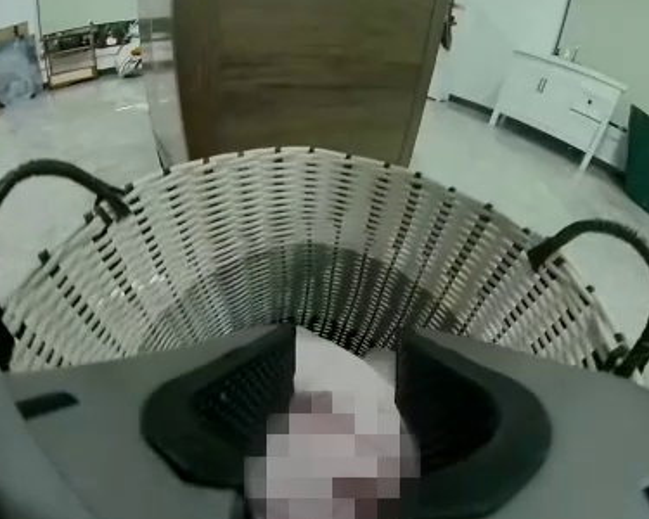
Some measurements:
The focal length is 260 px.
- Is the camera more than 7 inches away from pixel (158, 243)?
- Yes
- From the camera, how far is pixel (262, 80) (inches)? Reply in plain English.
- Roughly 9.9 inches.
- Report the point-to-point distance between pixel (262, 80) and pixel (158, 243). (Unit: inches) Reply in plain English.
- My estimate is 8.2 inches.
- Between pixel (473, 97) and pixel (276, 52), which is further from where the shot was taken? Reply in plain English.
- pixel (473, 97)
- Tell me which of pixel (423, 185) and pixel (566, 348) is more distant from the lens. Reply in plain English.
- That would be pixel (423, 185).
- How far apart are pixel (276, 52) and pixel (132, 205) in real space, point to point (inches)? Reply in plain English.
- Around 8.7 inches, point to point.
